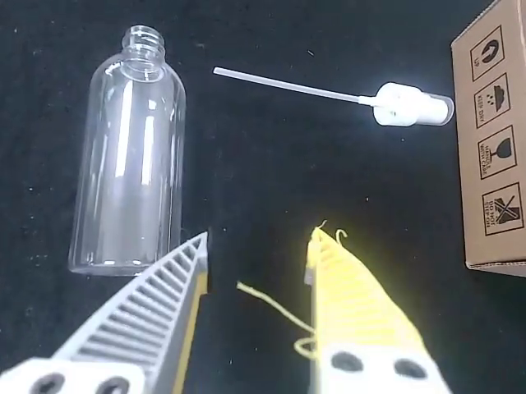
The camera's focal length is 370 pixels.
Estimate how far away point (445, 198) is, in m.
0.219
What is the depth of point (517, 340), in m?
0.202
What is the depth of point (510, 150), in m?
0.195
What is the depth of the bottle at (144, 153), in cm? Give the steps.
Actual span: about 4.6 cm
Opposite edges: (84, 146), (182, 158)
Apparent span = sqrt((182 - 84)^2 + (158 - 146)^2) = 99 px
Distance from the camera = focal length * actual span / apparent span = 370 * 4.6 / 99 = 17.2 cm
